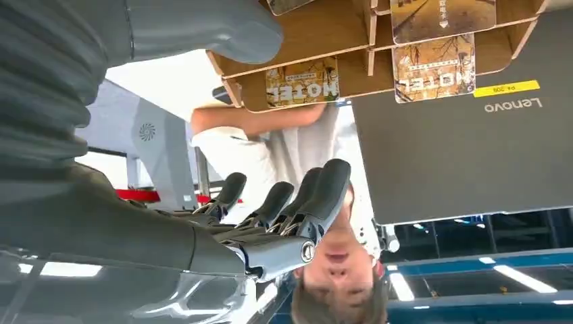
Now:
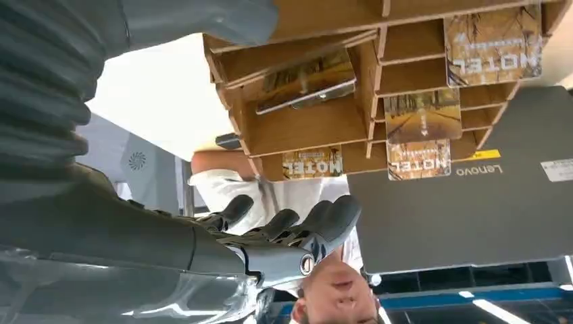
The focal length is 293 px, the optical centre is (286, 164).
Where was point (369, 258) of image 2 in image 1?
[379, 208]
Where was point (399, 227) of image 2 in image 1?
[413, 172]
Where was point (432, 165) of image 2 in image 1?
[451, 80]
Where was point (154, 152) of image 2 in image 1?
[163, 122]
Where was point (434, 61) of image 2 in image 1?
out of view
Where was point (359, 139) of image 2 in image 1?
[358, 46]
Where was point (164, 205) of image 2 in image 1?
[177, 175]
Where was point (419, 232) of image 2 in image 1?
[438, 178]
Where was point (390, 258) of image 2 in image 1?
[403, 207]
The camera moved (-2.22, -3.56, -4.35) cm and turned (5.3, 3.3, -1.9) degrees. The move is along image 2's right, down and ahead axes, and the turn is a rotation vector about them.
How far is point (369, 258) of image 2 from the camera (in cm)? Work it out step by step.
In image 1: (379, 208)
Lens distortion: small
With the camera's turn undone = (379, 208) rotated by (-5.3, -3.3, 1.9) degrees = (360, 238)
Shift in y = 238 - 258 = -20 px
Pixels from centre = 238 - 164 = 74 px
Depth = (focal length · move down - pixels from centre · move ahead) / shift = (293 · (-3.56) - 74 · (-4.35)) / (-20) = (-1043.08 - (-321.9)) / (-20) = -721.18 / (-20) = 36.1 cm
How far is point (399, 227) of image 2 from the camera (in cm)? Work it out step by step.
In image 1: (413, 172)
Lens distortion: small
With the camera's turn undone = (413, 172) rotated by (-5.3, -3.3, 1.9) degrees = (393, 203)
Shift in y = 203 - 227 = -24 px
Pixels from centre = 203 - 164 = 39 px
Depth = (focal length · move down - pixels from centre · move ahead) / shift = (293 · (-3.56) - 39 · (-4.35)) / (-24) = (-1043.08 - (-169.65)) / (-24) = -873.43 / (-24) = 36.4 cm
